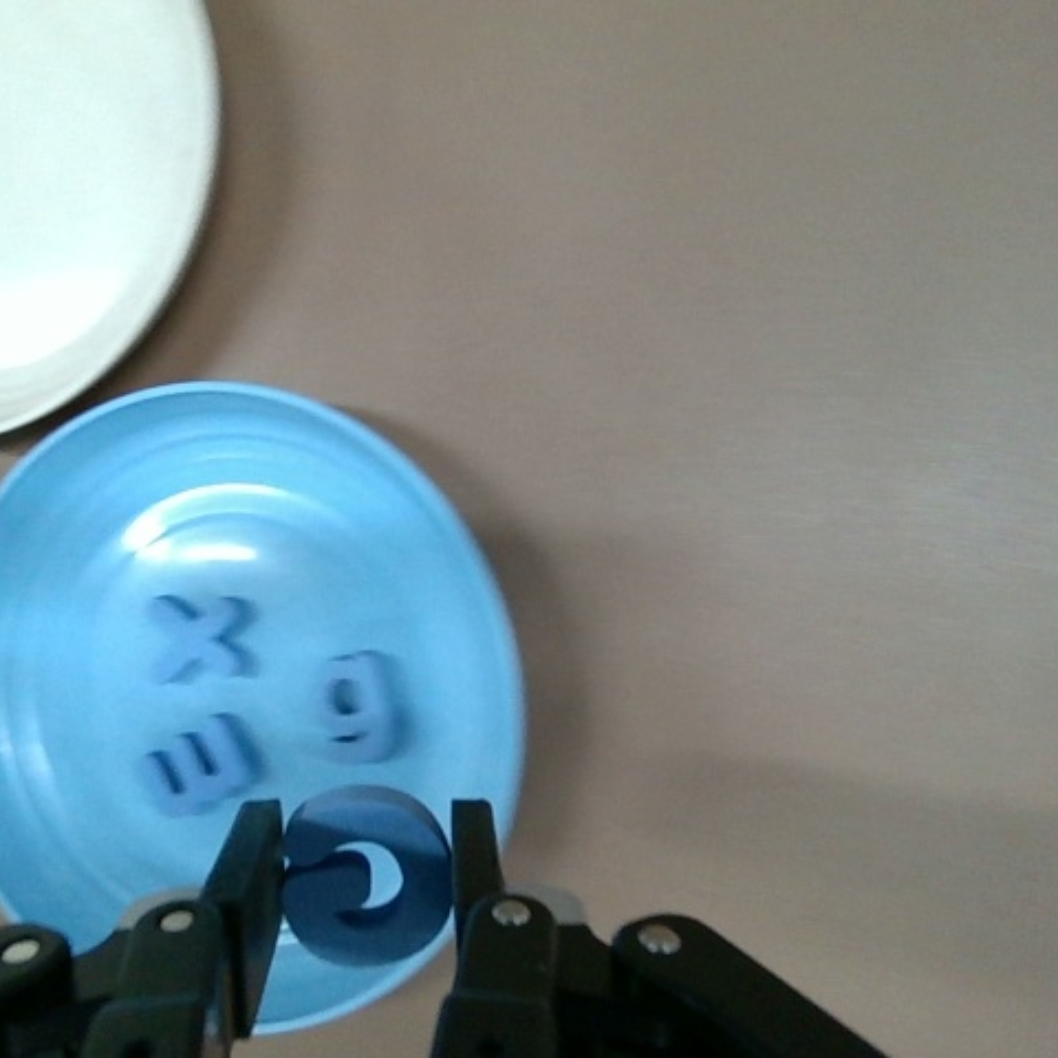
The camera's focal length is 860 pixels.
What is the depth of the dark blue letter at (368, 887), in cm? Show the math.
Physical span ≈ 3.1 cm
Edges: (368, 787), (368, 966)
Span in the image = 966 − 787 = 179 px
Depth = focal length × physical span / span in the image = 860 × 3.1 / 179 = 14.9 cm
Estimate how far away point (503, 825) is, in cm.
23.6
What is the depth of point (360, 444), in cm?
24.7
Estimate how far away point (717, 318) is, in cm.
24.7
